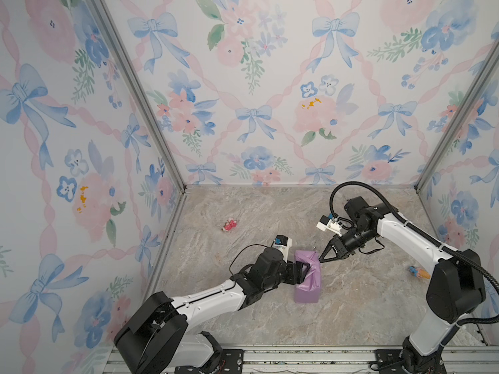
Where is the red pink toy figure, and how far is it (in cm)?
(230, 224), 106.2 cm
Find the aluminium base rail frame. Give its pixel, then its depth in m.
(200, 363), 0.617 m
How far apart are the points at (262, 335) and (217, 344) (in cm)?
18.1
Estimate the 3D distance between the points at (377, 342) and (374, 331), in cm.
3.5
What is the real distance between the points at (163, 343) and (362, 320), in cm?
64.9
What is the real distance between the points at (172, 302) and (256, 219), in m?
0.668
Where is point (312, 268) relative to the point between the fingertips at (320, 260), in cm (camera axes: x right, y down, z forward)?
-2.2, 3.0, 2.5
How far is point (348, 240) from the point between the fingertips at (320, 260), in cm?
11.9
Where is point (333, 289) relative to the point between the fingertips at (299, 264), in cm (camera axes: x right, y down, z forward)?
12.7, 10.3, 6.3
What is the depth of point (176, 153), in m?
1.129
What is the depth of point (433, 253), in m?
0.508
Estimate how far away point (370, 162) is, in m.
1.183
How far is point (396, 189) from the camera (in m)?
1.249
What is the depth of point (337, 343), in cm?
79.4
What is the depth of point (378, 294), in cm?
90.4
